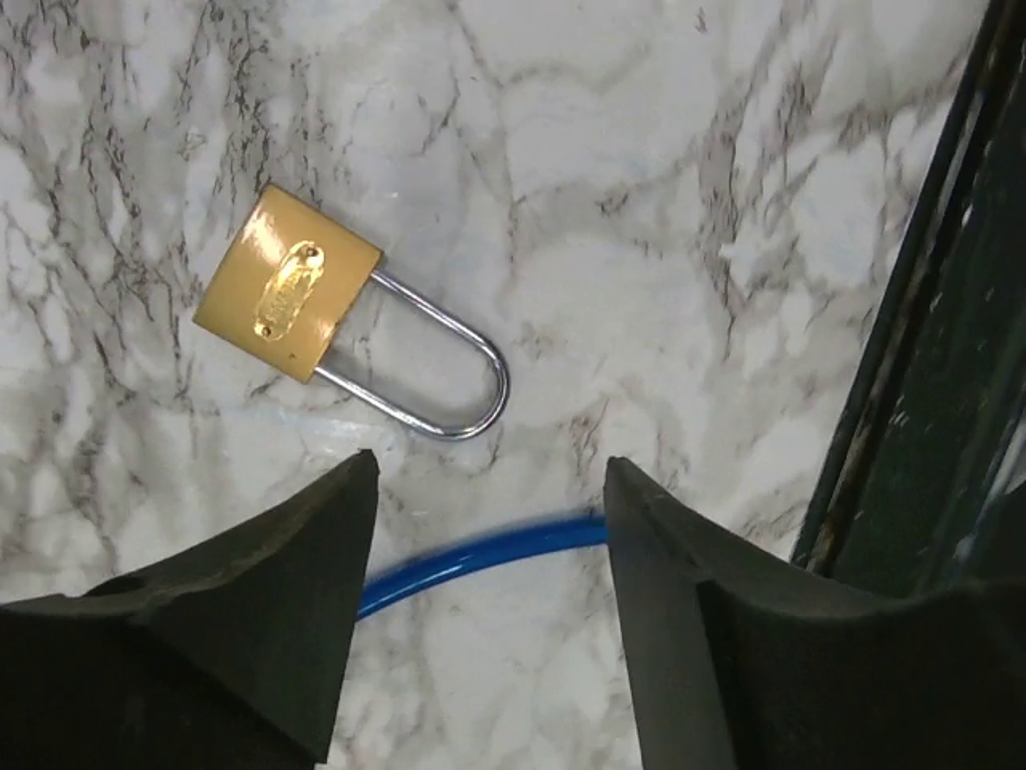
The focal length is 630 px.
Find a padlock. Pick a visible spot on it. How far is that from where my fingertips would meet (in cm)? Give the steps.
Where the fingertips would meet: pixel (490, 472), depth ≈ 14.9 cm
Padlock: pixel (286, 281), depth ≈ 21.8 cm
Ahead = object depth - fingertip depth = 21.8 - 14.9 = 6.9 cm
Right of the fingertips ≈ -7.4 cm
Down from the fingertips ≈ -5.7 cm
Total distance = √(ahead² + right² + down²) = √(6.9² + (-7.4)² + (-5.7)²) = 11.6 cm
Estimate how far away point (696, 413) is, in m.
0.267
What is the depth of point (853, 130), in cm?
24.1
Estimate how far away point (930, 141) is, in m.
0.246
